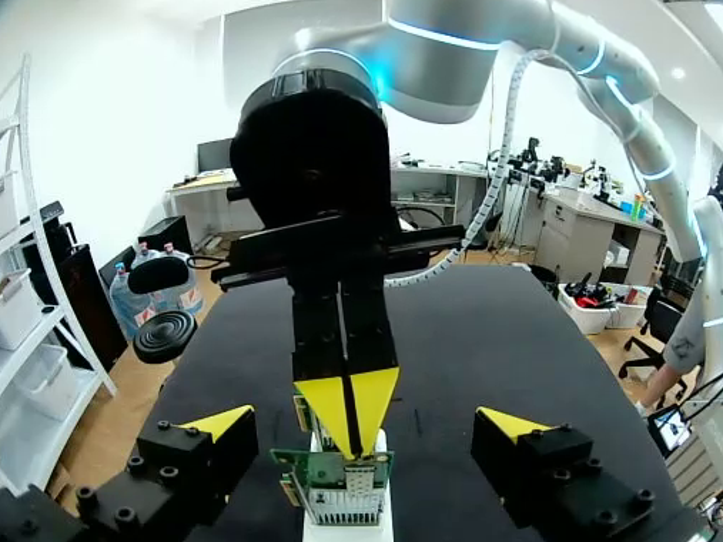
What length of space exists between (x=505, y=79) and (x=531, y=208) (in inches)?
56.33

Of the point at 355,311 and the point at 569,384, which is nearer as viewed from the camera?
the point at 355,311

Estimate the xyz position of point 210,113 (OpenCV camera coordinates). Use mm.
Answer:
(-1604, -1738, 2615)

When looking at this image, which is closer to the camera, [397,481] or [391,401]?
[397,481]

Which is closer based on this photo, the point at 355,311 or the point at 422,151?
the point at 355,311

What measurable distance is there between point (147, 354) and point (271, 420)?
3.182ft

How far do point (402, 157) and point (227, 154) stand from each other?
176.4cm

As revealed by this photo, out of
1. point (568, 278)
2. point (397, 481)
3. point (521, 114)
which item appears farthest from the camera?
point (521, 114)

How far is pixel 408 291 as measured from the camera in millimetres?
564

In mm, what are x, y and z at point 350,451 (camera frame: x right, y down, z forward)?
(-5, 74, 108)

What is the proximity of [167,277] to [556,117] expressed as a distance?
11.685 ft

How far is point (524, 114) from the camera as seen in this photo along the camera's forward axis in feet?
7.996

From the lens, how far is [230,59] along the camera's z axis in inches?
92.58

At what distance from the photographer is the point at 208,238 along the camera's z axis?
3.051 m

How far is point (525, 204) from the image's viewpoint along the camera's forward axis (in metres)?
2.218

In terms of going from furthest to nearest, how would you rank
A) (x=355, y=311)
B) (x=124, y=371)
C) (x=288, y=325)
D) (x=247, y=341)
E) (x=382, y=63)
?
1. (x=124, y=371)
2. (x=288, y=325)
3. (x=247, y=341)
4. (x=382, y=63)
5. (x=355, y=311)

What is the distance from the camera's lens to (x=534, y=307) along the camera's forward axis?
513mm

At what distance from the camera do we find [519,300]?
21.06 inches

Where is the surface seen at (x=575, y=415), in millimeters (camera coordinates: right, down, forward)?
(283, 181, 285)

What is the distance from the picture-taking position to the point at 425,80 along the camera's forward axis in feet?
0.650

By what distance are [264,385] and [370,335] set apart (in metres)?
0.289

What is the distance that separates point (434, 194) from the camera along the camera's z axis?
8.987 ft

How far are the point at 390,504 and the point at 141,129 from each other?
2.878 m
